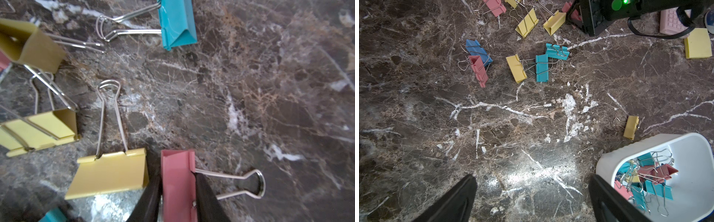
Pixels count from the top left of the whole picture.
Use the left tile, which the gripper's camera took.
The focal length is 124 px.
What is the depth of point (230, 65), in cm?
10.5
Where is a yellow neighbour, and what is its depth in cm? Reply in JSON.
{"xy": [109, 170], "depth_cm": 8.9}
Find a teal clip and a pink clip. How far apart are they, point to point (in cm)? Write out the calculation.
Teal clip: pixel (177, 22), depth ≈ 9.1 cm
Pink clip: pixel (175, 196), depth ≈ 8.4 cm
Offset in the image plane ≈ 11.4 cm
Depth offset = 9.1 - 8.4 = 0.7 cm
Straight-line distance = √(offset in the image plane² + depth offset²) = √(11.4² + 0.7²) = 11.4 cm
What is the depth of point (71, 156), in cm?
10.0
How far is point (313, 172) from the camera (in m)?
0.10
